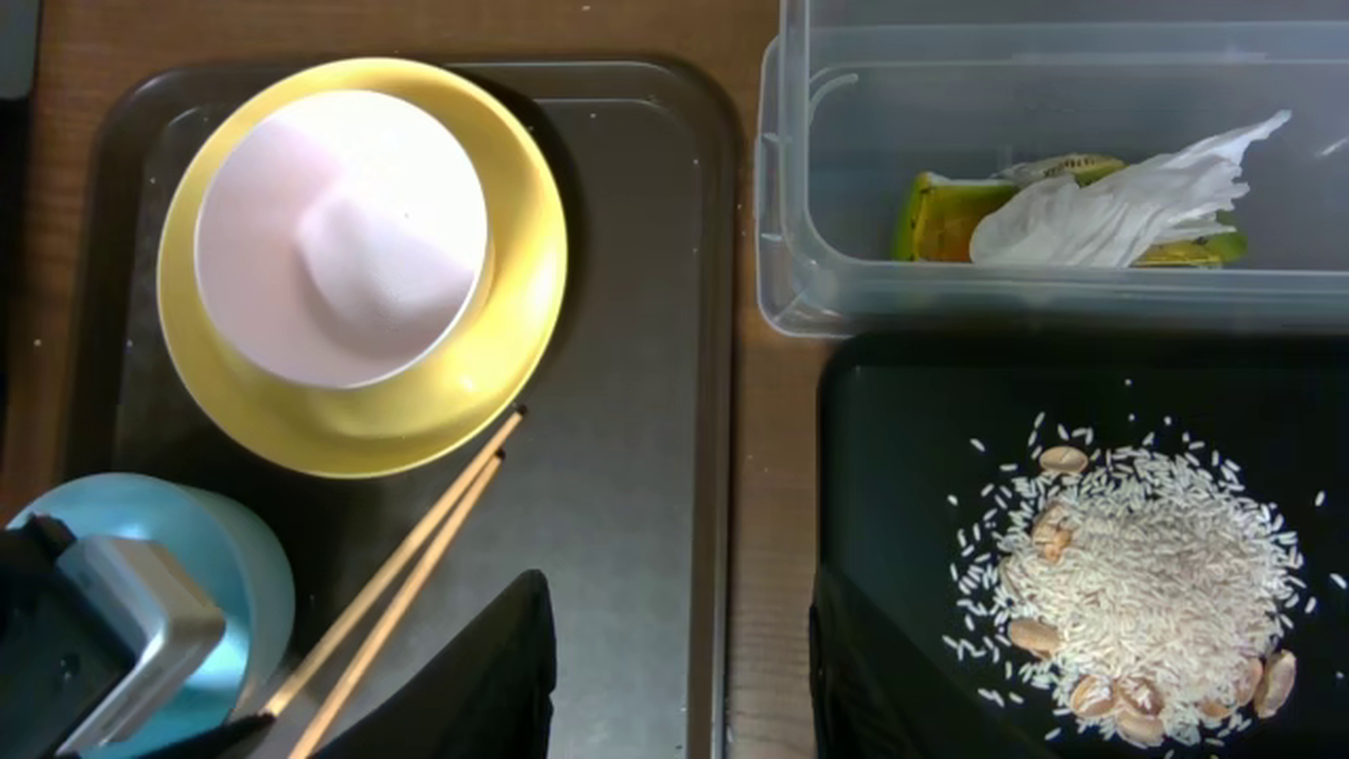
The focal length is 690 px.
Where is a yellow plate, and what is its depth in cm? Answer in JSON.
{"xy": [334, 433], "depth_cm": 30.7}
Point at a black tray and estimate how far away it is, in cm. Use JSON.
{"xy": [601, 513], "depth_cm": 29.9}
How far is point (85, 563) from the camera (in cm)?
18.1
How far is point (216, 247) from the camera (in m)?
0.279
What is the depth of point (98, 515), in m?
0.270
